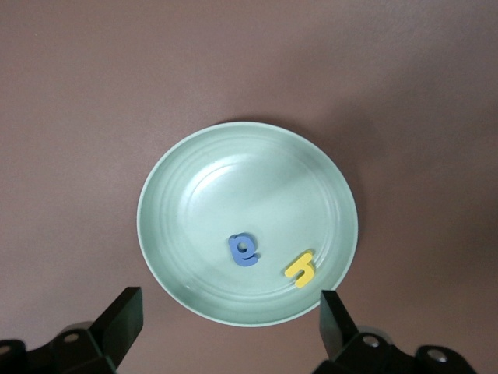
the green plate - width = 7.8 inches
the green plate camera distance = 11.1 inches
